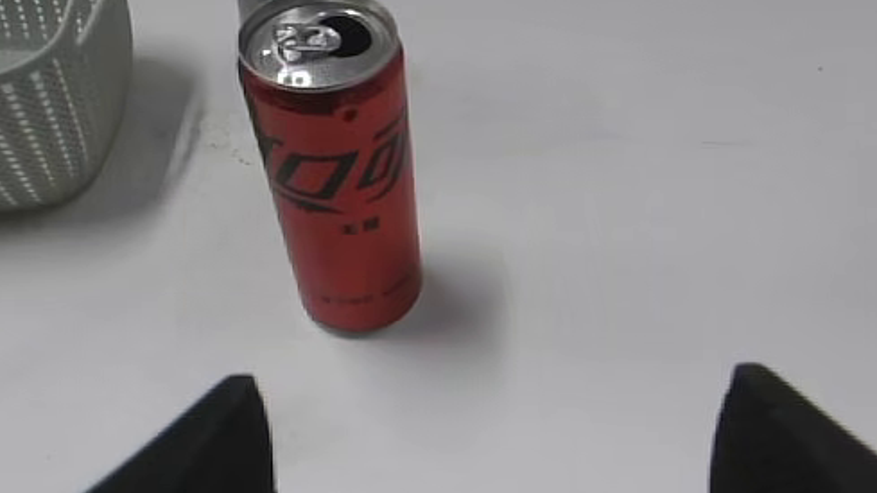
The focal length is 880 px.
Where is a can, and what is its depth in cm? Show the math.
Location: (320, 49)
Edges: (268, 178), (410, 140)
Span in the image = √((410 − 268)² + (178 − 140)²) = 147 px
Physical span ≈ 5.2 cm
Distance = focal length × physical span / span in the image = 880 × 5.2 / 147 = 31.1 cm
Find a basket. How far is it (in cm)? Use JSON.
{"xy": [29, 24], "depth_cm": 49.4}
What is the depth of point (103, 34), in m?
0.40
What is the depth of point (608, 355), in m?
0.38
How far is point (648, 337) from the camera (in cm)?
38.2
